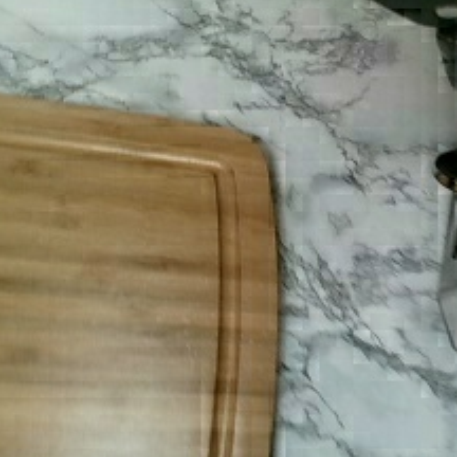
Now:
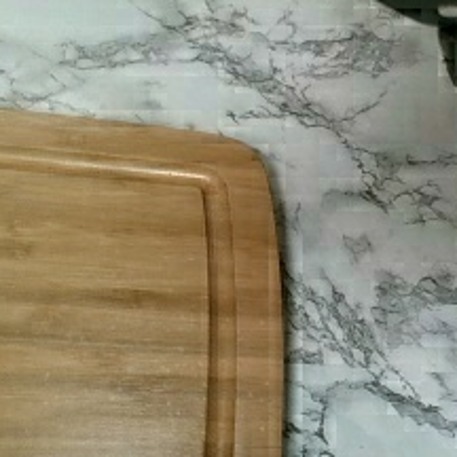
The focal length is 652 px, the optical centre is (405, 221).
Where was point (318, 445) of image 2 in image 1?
[303, 380]
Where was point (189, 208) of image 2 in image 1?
[204, 190]
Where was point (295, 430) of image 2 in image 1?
[284, 368]
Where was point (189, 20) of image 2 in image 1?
[202, 18]
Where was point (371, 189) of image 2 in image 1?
[352, 173]
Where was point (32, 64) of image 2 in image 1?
[70, 56]
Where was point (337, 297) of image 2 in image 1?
[321, 264]
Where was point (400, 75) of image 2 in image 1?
[382, 72]
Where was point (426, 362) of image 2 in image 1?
[390, 319]
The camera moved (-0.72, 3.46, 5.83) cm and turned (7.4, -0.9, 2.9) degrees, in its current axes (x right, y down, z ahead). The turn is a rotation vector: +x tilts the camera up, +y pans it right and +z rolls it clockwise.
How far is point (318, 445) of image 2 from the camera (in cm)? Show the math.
Match in image 1: (303, 380)
Lens distortion: small
With the camera's turn undone = (303, 380) rotated by (-7.4, 0.9, -2.9) degrees = (320, 477)
Disparity in y = 477 - 445 = 32 px
Pixels from centre = 477 - 221 = 256 px
Depth = (focal length * move down - pixels from centre * move ahead) / disparity = (652 * 3.46 - 256 * 5.83) / 32 = (2255.92 - 1492.48) / 32 = 763.44 / 32 = 23.9 cm
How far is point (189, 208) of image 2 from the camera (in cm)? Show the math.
Match in image 1: (204, 190)
Lens distortion: small
With the camera's turn undone = (204, 190) rotated by (-7.4, 0.9, -2.9) degrees = (215, 284)
Disparity in y = 284 - 208 = 76 px
Pixels from centre = 284 - 221 = 63 px
Depth = (focal length * move down - pixels from centre * move ahead) / disparity = (652 * 3.46 - 63 * 5.83) / 76 = (2255.92 - 367.29) / 76 = 1888.63 / 76 = 24.9 cm
